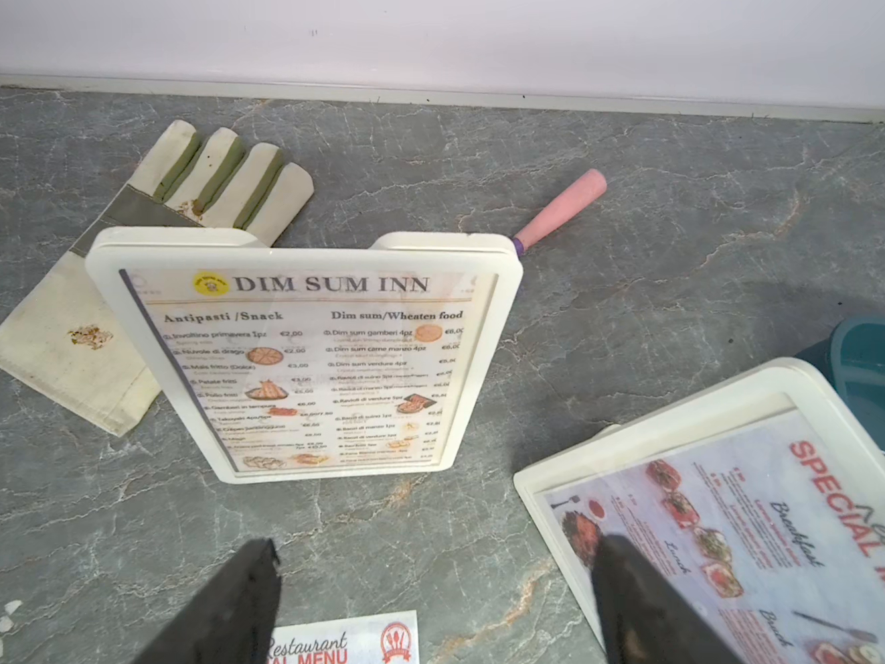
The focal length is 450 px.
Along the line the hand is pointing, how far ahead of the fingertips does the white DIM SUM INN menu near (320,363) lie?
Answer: 5.1 inches
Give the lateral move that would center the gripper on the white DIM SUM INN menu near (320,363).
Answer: left 2.1 inches
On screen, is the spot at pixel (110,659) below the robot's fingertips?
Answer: yes
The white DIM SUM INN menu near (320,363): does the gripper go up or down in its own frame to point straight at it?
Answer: down
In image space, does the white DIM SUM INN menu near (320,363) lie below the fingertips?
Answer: no
